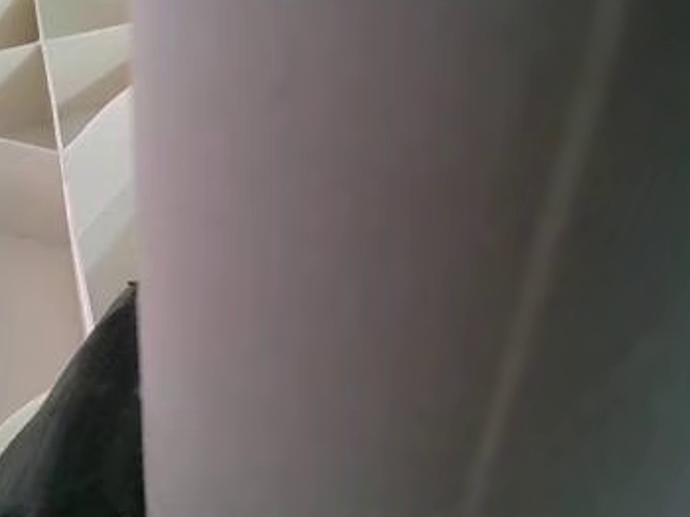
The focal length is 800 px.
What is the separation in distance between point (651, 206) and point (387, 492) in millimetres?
26

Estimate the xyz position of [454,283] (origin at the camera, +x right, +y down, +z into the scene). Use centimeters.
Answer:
(0.7, 0.1, 5.0)

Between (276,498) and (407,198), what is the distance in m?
0.025

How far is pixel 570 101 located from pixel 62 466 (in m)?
0.048

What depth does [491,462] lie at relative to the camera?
54mm

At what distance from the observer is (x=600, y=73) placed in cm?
4.5

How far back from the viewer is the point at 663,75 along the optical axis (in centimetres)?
4.5

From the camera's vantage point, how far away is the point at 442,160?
0.157 ft

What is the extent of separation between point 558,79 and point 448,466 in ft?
0.086

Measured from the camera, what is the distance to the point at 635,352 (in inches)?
2.01

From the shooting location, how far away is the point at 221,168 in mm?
52

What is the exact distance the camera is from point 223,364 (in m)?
0.059

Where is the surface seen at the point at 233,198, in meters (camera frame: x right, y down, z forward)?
(-0.008, -0.004, 0.053)

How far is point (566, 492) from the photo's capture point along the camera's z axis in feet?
0.180

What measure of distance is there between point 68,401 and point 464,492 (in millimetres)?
34

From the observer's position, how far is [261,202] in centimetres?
5.2

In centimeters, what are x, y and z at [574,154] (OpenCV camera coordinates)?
(1.3, -0.6, 4.6)

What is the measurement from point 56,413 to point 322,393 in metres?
0.026
